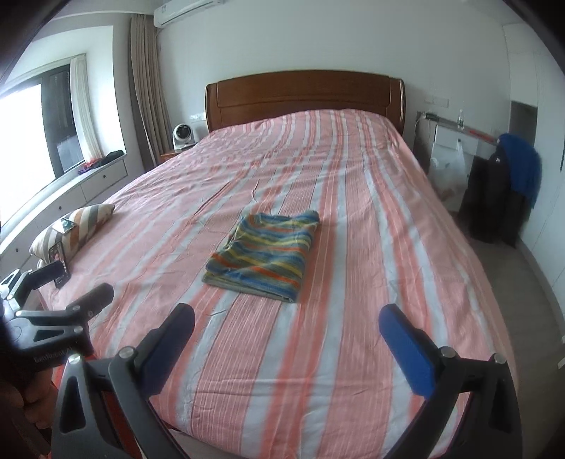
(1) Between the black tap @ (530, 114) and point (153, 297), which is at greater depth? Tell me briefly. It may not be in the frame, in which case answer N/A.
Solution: N/A
